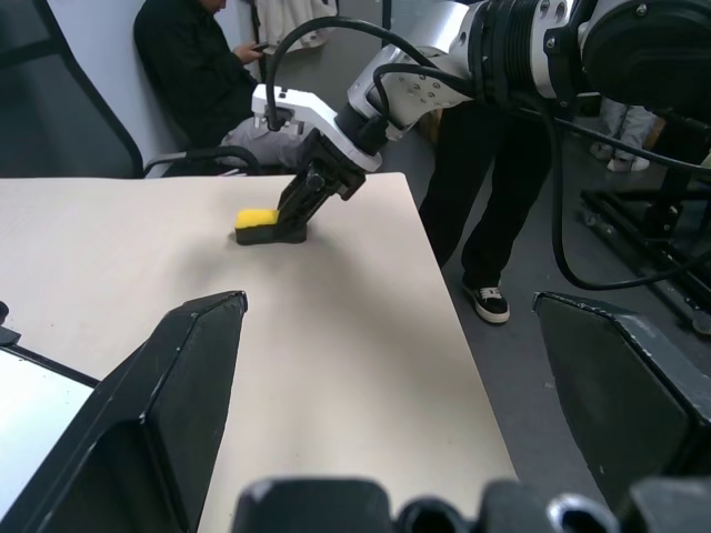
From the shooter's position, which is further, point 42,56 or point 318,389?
point 42,56

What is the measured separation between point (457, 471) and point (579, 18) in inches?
10.50

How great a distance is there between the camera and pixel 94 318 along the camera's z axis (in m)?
0.364

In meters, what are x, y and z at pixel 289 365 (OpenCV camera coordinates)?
(-0.048, 0.071, 0.321)

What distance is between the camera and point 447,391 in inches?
11.99

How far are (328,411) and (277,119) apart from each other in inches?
8.85

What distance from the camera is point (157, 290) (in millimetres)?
395

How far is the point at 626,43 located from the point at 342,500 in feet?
0.845

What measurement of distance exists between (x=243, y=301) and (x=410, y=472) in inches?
7.53

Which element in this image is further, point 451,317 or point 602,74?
point 451,317

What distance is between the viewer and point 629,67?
223 mm

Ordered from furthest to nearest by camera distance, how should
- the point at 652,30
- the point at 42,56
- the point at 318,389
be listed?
the point at 42,56
the point at 318,389
the point at 652,30

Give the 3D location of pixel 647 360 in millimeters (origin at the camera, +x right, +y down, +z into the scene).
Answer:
(45, 14, 66)

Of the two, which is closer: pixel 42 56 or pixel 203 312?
pixel 203 312

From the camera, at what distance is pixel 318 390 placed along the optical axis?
30.3 centimetres

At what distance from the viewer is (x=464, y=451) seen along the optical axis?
0.873 feet

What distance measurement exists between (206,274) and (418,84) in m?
0.253

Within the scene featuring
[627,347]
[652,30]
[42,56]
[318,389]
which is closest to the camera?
[627,347]

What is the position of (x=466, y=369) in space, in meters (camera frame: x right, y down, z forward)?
(0.081, 0.074, 0.321)

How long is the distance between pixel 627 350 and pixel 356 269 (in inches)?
13.93

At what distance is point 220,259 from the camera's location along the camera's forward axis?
0.436 metres

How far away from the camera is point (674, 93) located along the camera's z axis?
0.224m

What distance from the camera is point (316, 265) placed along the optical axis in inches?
16.77
